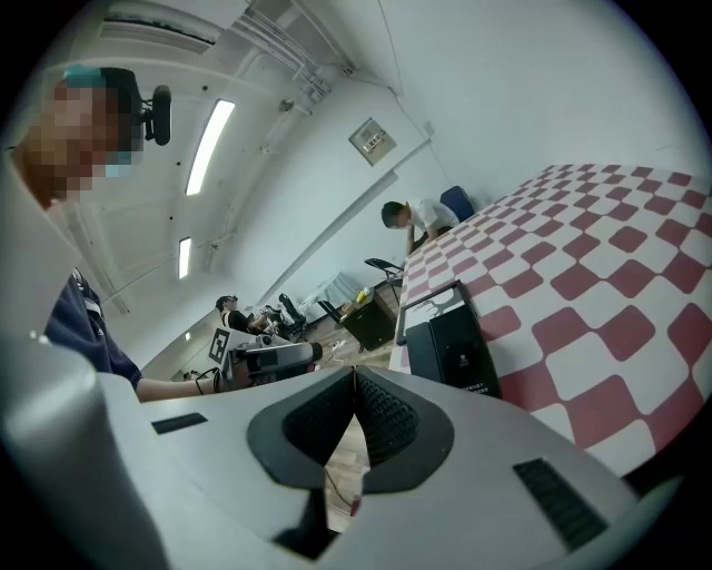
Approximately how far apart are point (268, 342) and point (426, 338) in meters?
0.272

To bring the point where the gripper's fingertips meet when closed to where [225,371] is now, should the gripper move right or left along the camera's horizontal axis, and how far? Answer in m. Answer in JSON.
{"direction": "left", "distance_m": 0.184}

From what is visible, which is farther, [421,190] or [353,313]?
[421,190]

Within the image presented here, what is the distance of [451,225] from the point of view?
1433 mm

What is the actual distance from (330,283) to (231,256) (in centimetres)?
314.7

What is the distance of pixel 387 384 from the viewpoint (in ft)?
0.280

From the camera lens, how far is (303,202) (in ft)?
8.548

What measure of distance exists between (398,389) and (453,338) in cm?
18.2

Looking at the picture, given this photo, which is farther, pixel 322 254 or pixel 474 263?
pixel 322 254

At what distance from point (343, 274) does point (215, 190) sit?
268.8 cm

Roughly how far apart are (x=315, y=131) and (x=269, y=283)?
127.25 inches

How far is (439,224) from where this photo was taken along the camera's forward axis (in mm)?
1409

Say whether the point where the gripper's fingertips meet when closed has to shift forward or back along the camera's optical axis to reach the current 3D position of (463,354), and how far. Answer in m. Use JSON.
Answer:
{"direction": "forward", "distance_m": 0.088}

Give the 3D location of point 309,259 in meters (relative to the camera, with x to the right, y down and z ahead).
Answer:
(-0.879, -0.452, 3.168)

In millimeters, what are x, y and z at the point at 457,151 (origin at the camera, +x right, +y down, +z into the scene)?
(1127, -1446, 1400)

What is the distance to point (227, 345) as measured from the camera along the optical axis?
209 mm

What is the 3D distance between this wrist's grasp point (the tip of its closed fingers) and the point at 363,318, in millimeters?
1526

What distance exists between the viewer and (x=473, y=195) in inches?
67.58

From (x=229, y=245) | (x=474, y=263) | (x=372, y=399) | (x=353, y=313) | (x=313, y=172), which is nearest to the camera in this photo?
(x=372, y=399)

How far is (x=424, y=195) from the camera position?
206.3cm

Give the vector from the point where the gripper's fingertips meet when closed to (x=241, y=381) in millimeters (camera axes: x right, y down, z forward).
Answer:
(-163, 94, 97)

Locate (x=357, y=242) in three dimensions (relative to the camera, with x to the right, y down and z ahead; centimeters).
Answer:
(3.9, -68.4, 274.2)

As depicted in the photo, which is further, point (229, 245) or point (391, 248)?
point (229, 245)

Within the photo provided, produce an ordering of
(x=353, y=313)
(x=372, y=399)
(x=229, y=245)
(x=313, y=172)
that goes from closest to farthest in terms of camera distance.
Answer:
(x=372, y=399) → (x=353, y=313) → (x=313, y=172) → (x=229, y=245)

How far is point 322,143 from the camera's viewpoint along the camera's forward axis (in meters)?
2.060

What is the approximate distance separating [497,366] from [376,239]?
8.451 feet

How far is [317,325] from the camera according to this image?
3829 mm
